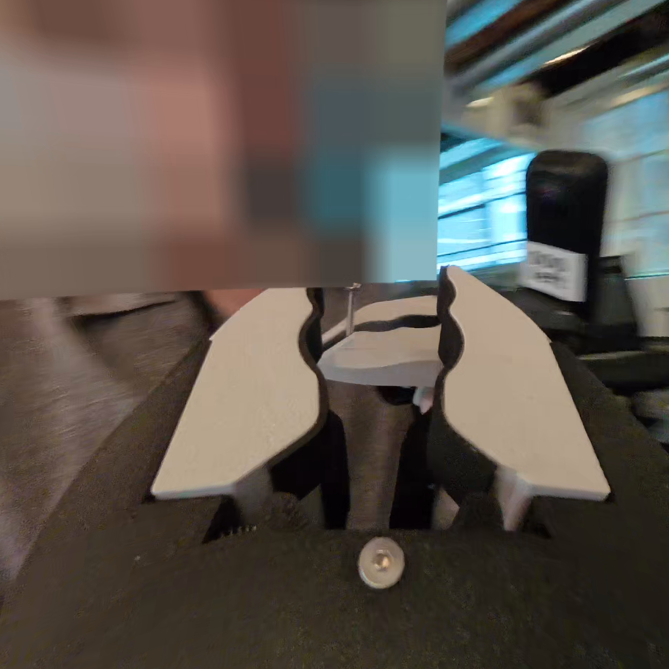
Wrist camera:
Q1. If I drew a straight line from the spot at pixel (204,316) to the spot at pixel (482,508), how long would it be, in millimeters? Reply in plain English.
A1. Around 294 mm.

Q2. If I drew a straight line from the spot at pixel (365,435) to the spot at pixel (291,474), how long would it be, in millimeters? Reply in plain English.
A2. Around 278 mm.

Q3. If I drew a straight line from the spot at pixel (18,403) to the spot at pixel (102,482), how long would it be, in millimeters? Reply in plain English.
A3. Around 234 mm.

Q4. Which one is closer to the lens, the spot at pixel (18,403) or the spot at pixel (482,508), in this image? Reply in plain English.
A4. The closer one is the spot at pixel (482,508).

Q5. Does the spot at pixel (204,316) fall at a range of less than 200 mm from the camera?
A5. No.

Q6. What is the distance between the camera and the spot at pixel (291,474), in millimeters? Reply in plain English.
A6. 74 mm.

